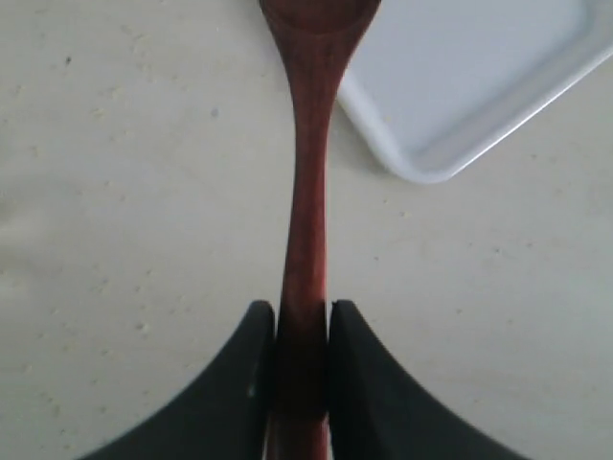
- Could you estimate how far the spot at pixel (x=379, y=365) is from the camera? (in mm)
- Close to 86 millimetres.
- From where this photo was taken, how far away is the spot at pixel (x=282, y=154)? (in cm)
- It's 25.8 centimetres away.
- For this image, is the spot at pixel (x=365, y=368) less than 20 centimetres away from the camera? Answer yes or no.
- yes
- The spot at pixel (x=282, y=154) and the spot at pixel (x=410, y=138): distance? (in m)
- About 0.076 metres apart.
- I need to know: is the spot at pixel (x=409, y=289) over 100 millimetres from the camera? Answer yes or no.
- yes
